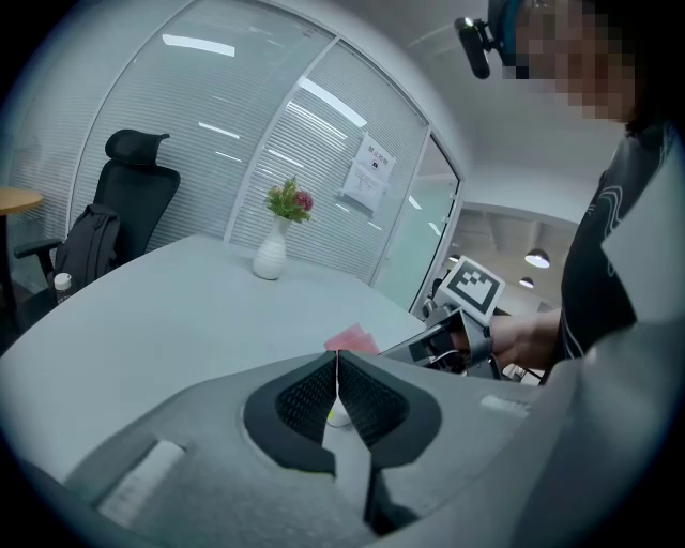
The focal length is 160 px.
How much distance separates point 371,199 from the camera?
1169mm

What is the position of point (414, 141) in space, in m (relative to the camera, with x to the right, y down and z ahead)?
(0.687, -1.231, 1.202)

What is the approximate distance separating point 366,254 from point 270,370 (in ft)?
4.23

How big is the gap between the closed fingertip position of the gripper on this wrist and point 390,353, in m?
0.07

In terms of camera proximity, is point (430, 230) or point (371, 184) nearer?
point (371, 184)

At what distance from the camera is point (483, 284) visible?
0.15m

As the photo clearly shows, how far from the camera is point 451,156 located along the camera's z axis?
152.1 centimetres

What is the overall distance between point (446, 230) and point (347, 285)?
1846 mm

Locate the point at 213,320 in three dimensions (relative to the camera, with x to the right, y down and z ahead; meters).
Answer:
(-0.216, 0.082, 0.224)

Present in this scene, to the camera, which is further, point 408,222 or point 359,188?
point 408,222

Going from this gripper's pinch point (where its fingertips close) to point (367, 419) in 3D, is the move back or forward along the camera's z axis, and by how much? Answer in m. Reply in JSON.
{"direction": "back", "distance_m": 0.039}

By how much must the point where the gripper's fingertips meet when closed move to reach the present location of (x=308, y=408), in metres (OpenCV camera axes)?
(-0.026, 0.020, -0.039)

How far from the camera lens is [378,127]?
3.247 ft

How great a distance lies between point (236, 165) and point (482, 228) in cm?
485.4

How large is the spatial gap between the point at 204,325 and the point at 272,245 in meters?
0.32

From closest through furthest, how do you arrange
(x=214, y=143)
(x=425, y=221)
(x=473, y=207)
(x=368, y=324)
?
(x=368, y=324), (x=214, y=143), (x=425, y=221), (x=473, y=207)

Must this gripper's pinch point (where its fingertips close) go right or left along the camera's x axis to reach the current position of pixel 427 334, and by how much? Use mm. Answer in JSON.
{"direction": "right", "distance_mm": 83}

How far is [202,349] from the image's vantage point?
0.536 ft

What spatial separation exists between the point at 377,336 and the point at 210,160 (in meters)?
1.11

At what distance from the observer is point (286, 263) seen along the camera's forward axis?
2.686 ft

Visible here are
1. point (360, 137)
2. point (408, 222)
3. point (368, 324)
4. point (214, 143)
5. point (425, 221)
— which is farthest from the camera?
point (425, 221)

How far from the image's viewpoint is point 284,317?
0.34 meters

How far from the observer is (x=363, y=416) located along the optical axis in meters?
0.07

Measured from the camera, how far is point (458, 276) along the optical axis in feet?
0.53

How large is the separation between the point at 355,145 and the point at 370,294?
3.359 ft

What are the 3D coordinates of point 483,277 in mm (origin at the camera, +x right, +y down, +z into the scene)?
(163, 7, 152)
